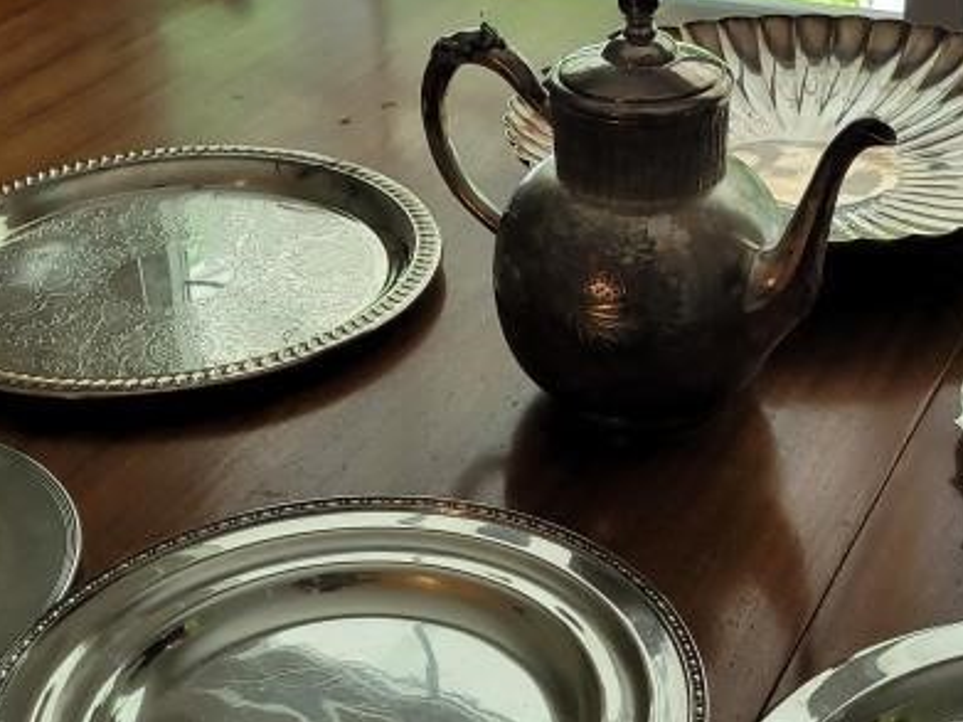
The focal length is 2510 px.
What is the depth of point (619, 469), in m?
1.277
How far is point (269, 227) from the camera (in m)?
1.536
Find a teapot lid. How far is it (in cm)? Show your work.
Position in the image: (641, 62)
Endpoints: (567, 57), (730, 80)
Size in pixels = sqrt((730 - 567)**2 + (80 - 57)**2) = 165 px
Real size ~ 8.1 cm
Distance from the camera = focal length * real size / size in pixels = 2510 * 8.1 / 165 = 123.2 cm
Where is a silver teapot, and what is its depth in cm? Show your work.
Position in the image: (641, 225)
Endpoints: (491, 28), (727, 395)
Size in pixels = sqrt((727 - 491)**2 + (395 - 28)**2) = 436 px
Real size ~ 21.6 cm
Distance from the camera = focal length * real size / size in pixels = 2510 * 21.6 / 436 = 124.3 cm
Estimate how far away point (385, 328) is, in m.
1.402
